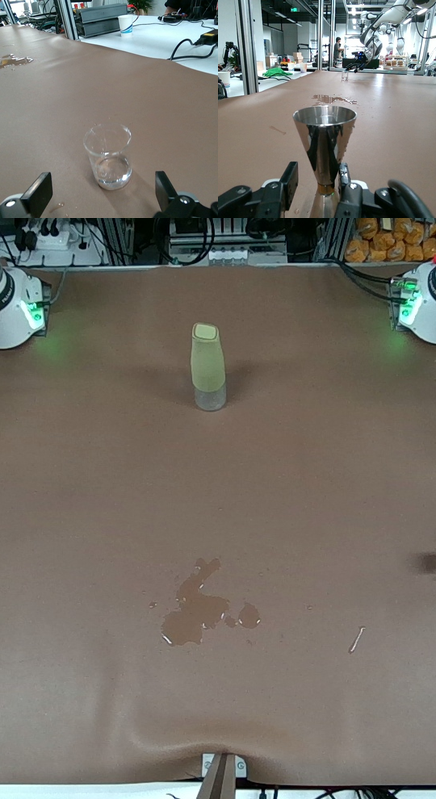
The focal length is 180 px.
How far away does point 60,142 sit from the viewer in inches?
10.49

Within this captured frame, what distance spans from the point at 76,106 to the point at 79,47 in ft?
1.40

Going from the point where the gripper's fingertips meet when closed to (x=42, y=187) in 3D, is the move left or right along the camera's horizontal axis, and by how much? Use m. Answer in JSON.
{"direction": "left", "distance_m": 0.045}

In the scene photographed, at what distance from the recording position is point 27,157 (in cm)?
25.0

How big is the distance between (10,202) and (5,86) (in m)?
0.44

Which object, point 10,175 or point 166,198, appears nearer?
point 166,198

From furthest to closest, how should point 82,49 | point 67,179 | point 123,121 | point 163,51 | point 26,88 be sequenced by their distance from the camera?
point 82,49 > point 163,51 > point 26,88 > point 123,121 > point 67,179

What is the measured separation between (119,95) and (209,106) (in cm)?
16.6

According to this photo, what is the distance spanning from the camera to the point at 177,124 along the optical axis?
26.5 centimetres

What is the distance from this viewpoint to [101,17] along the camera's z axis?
86.0 centimetres

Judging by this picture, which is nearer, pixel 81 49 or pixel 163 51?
pixel 163 51

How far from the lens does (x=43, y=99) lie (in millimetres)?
384

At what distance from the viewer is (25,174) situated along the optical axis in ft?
0.74

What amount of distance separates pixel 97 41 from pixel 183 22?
1.669ft

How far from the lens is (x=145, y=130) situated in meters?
0.27

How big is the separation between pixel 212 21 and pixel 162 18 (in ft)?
0.98

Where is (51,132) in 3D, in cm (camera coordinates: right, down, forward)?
(-9.4, 3.8, 28.9)

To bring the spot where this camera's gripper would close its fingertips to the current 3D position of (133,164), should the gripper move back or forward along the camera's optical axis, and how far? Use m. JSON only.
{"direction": "forward", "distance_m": 0.053}

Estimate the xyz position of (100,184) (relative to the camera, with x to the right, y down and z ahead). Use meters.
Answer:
(-0.010, 0.086, 0.199)

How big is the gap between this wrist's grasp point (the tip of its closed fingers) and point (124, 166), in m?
0.05

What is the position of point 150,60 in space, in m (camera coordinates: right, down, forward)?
(0.118, -0.137, 0.494)

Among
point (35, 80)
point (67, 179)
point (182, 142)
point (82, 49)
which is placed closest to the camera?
point (67, 179)

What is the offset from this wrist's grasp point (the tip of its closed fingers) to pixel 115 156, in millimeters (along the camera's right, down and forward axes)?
(12, -2, 50)

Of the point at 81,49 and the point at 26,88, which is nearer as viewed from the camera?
the point at 26,88

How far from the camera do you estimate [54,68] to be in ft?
1.74

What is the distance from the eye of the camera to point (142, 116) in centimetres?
29.3

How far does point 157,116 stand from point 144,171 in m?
0.11
